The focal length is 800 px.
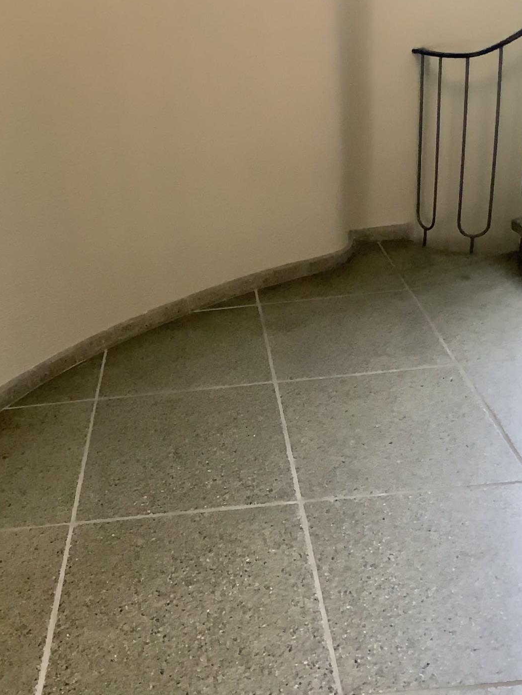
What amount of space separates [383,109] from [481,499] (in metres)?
2.29

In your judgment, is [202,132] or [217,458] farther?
[202,132]

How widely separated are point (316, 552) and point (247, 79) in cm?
211

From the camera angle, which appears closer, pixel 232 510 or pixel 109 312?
pixel 232 510

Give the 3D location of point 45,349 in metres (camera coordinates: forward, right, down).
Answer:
(3.10, -0.85, 0.01)

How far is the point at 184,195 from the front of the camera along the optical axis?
11.2 feet

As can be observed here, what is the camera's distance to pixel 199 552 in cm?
215

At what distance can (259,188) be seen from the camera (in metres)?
3.63

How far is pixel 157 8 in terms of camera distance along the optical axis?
307 centimetres

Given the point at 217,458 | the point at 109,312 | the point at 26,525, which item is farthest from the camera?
the point at 109,312

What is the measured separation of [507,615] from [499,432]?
0.81m

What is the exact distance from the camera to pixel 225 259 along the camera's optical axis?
3.67 m

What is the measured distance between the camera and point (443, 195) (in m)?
4.16

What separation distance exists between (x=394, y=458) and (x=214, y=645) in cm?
90

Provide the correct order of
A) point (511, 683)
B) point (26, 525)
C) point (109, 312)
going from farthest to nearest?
point (109, 312) → point (26, 525) → point (511, 683)

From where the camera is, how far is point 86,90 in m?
2.97

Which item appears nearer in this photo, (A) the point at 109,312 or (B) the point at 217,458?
(B) the point at 217,458

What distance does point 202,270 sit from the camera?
3615 mm

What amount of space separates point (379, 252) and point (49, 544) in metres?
2.51

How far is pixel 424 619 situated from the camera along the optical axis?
6.20 feet

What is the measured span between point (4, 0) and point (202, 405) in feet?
4.94

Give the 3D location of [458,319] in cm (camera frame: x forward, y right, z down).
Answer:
(335, 82, -11)

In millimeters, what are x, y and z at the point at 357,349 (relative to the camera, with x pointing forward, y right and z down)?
(3163, 377, 10)
